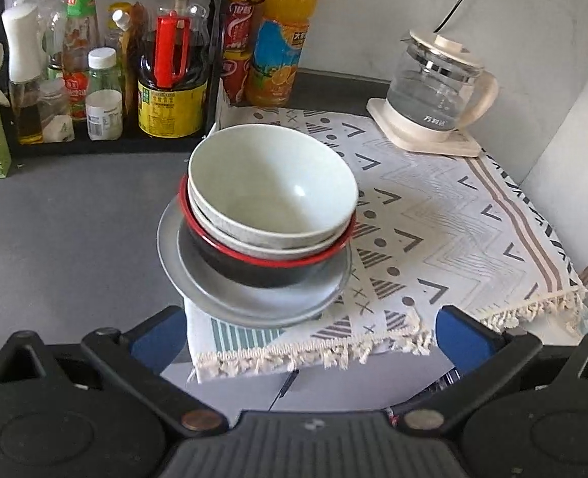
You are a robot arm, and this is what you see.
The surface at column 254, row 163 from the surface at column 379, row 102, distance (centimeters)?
43.9

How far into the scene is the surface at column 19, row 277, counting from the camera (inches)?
13.5

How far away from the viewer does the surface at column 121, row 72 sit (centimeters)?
45.3

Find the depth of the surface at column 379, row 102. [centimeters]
71.9

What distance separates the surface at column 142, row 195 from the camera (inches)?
18.2

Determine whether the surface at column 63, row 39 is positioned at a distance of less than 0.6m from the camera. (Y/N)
Y

